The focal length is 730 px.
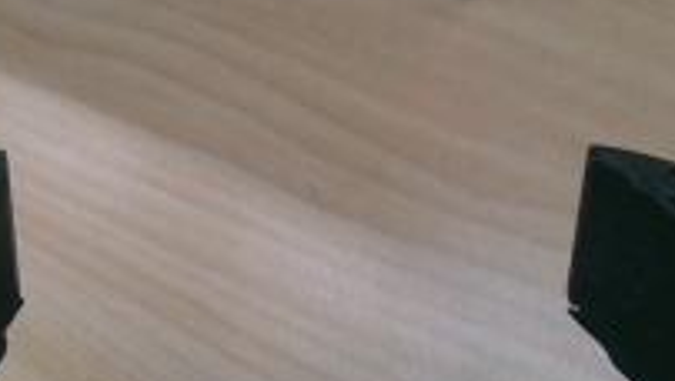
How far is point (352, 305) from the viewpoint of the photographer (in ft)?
0.557

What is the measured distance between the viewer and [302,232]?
0.179 meters

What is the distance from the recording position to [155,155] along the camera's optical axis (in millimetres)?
188

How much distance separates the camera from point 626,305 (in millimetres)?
94

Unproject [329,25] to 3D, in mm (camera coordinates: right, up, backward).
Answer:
(-3, 50, -219)

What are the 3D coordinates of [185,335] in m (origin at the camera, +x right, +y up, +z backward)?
(-0.034, -0.033, -0.162)

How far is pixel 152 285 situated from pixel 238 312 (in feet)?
0.071

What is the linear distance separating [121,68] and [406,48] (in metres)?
0.083

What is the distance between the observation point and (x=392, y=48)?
215 millimetres

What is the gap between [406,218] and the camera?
183 mm

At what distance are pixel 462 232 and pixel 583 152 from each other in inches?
1.66

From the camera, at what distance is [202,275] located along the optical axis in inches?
6.71

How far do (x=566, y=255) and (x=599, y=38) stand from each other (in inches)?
3.00

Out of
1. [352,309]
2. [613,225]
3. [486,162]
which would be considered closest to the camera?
[613,225]

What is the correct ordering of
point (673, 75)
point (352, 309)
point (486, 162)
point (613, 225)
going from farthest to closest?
1. point (673, 75)
2. point (486, 162)
3. point (352, 309)
4. point (613, 225)

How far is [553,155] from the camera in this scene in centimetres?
19.8

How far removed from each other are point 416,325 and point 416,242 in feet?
0.070

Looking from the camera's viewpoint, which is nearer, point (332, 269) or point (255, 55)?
point (332, 269)

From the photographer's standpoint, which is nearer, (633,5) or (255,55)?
(255,55)

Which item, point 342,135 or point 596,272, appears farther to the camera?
point 342,135

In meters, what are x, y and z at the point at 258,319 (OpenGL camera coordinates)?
(-0.018, -0.029, -0.166)

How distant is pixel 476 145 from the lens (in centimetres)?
19.8

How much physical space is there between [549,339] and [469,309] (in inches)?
0.69
